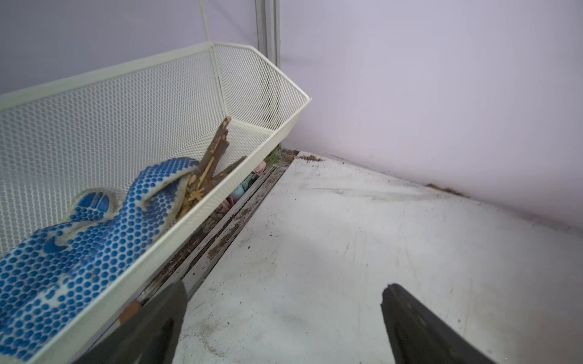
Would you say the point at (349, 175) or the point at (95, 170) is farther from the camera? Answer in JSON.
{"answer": "point at (349, 175)"}

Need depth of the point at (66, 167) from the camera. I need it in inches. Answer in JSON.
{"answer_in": 6.6}

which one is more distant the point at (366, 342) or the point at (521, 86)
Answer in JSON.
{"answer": "point at (521, 86)"}

